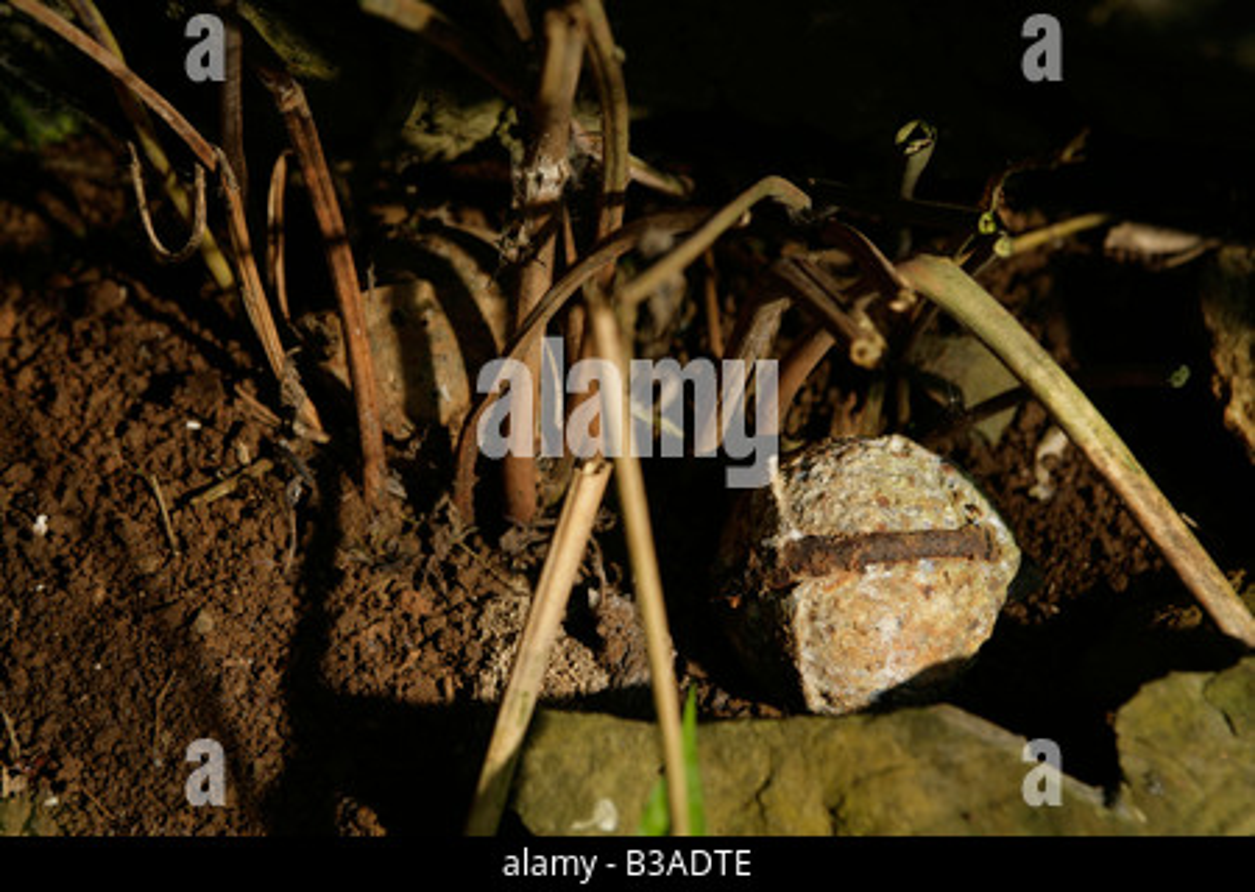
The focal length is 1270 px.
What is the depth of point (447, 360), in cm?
40.3
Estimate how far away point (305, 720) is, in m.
0.36
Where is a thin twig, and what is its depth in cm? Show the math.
Pixel: (645, 570)
Opposite edges: (595, 296), (684, 832)
Span in the image = √((684 − 595)² + (832 − 296)²) = 543 px
Physical span ≈ 11.5 cm
Depth = focal length × physical span ÷ span in the image = 1270 × 11.5 ÷ 543 = 26.9 cm
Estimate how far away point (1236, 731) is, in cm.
33.3
